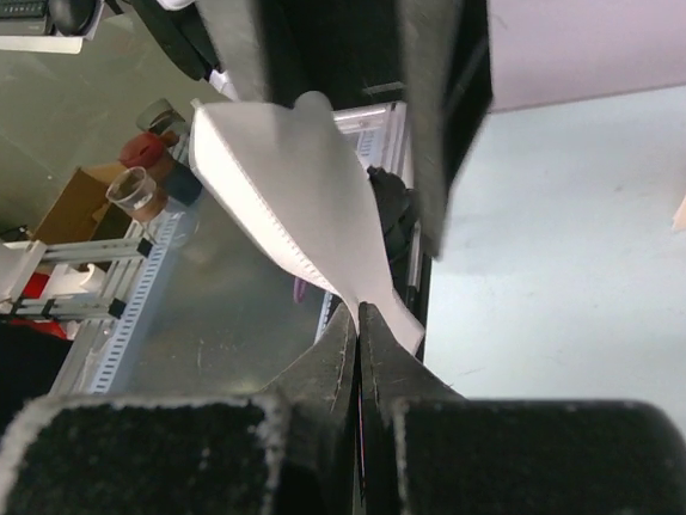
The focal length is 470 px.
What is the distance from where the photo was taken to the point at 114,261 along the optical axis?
890 millimetres

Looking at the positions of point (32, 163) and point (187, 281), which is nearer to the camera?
point (187, 281)

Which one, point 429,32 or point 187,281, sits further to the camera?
point 187,281

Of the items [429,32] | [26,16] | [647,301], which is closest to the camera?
[429,32]

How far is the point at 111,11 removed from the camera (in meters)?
0.64

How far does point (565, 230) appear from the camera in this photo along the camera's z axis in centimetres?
58.2

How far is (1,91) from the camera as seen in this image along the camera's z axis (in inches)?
61.12

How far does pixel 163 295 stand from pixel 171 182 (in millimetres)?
206

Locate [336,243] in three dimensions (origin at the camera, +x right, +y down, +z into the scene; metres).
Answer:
(-0.002, -0.005, 0.148)

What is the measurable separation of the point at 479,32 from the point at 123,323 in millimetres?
784

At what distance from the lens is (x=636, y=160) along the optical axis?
596 millimetres

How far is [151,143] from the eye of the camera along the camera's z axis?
832 millimetres

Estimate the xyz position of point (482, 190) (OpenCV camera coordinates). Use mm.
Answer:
(201, -96, 665)

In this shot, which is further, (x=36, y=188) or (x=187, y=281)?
(x=36, y=188)

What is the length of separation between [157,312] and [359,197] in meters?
0.70

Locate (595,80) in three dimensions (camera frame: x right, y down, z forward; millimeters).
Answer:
(399, -279, 716)

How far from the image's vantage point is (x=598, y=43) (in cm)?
66.6

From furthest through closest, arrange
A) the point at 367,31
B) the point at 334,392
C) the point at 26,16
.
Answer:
the point at 26,16, the point at 367,31, the point at 334,392

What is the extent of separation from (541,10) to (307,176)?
2.171ft

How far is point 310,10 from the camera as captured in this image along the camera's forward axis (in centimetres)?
16.4

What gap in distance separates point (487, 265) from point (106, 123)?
156.0 cm

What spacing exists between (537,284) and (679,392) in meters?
0.18

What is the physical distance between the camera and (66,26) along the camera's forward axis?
1.997ft
